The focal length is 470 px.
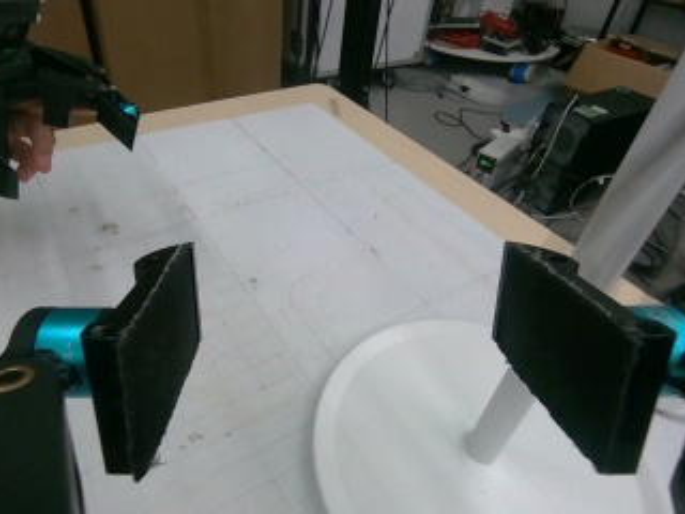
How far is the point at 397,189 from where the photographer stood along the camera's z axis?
0.529m

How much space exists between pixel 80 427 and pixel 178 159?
339 mm

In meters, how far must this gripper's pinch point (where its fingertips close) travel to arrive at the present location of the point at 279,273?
0.296

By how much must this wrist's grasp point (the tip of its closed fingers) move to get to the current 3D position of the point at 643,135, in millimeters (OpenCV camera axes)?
(101, -48, 50)

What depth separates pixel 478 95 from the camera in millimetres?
2537

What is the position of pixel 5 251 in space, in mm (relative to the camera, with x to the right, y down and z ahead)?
(-301, -5, 386)

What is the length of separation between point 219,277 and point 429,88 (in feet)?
8.077

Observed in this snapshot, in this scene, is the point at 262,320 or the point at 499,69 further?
the point at 499,69

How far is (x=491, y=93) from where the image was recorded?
2559 mm

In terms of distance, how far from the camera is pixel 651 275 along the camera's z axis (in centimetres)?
158.5

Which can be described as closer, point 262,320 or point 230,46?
point 262,320

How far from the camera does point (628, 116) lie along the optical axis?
1.548m

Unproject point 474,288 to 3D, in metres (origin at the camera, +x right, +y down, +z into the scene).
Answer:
(0.112, 0.027, 0.413)

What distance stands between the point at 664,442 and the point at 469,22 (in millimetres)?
2982

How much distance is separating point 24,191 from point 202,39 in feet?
4.966

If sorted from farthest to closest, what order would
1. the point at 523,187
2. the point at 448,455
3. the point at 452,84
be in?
the point at 452,84 > the point at 523,187 > the point at 448,455

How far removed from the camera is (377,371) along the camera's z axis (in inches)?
12.65

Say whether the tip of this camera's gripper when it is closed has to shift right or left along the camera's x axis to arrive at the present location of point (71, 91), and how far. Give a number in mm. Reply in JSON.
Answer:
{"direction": "left", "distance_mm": 197}

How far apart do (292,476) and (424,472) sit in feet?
0.250

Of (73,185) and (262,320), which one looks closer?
(262,320)

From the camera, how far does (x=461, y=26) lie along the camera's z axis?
109.49 inches

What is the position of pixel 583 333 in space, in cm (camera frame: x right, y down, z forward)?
(3.9, 1.3, 8.0)

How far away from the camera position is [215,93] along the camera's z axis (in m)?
1.895

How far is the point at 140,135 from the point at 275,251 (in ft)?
0.925

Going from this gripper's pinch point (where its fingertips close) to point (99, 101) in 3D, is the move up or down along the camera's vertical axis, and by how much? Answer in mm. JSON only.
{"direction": "up", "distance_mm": 125}

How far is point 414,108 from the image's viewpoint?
2.382 m

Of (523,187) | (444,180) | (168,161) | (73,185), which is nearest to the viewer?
(73,185)
